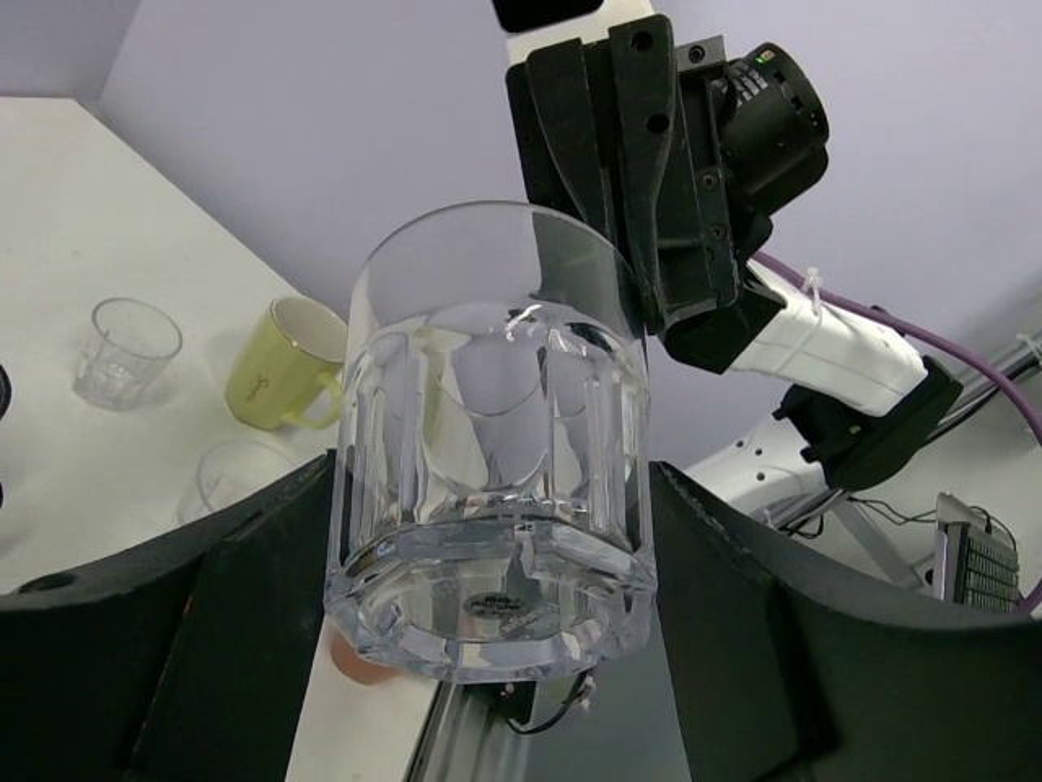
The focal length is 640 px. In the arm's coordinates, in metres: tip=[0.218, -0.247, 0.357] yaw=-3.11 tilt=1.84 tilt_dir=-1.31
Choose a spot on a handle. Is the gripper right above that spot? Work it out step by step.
Handle: pixel (328, 382)
Spot straight below the gripper: (493, 470)
Offset right in the image ≈ -0.014 m
Offset up in the image ≈ 0.373 m
Image right, in the arm's axes = (cos(yaw), sin(yaw)) = (cos(-3.11), sin(-3.11)) = (-1.000, -0.032)
Image up, in the arm's axes = (-sin(yaw), cos(yaw)) = (0.032, -1.000)
Move = offset right · image right + offset up · image up = -0.014 · (-1.000, -0.032) + 0.373 · (0.032, -1.000) = (0.026, -0.373) m
Goal = tip + move = (0.218, -0.247) + (0.026, -0.373) = (0.244, -0.620) m
Length of the move = √(0.026² + (-0.373)²) = 0.374 m
Lined up (within 0.02 m)? 0.374 ≥ 0.02, so no
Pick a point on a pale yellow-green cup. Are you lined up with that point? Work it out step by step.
Pale yellow-green cup: pixel (290, 359)
Spot straight below the gripper: (493, 470)
Offset right in the image ≈ -0.052 m
Offset up in the image ≈ 0.358 m
Image right, in the arm's axes = (cos(yaw), sin(yaw)) = (cos(-3.11), sin(-3.11)) = (-1.000, -0.032)
Image up, in the arm's axes = (-sin(yaw), cos(yaw)) = (0.032, -1.000)
Move = offset right · image right + offset up · image up = -0.052 · (-1.000, -0.032) + 0.358 · (0.032, -1.000) = (0.063, -0.356) m
Goal = tip + move = (0.218, -0.247) + (0.063, -0.356) = (0.281, -0.603) m
Length of the move = √(0.063² + (-0.356)²) = 0.362 m
Lined up (within 0.02 m)? 0.362 ≥ 0.02, so no
